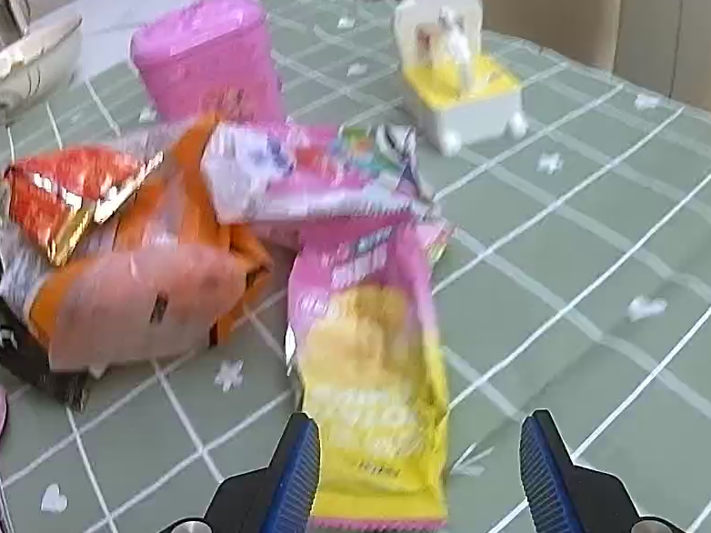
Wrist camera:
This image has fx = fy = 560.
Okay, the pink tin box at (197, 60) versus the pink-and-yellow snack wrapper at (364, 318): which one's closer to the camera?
the pink-and-yellow snack wrapper
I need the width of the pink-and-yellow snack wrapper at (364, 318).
0.053 m
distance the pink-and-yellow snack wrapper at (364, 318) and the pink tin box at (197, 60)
0.179 m
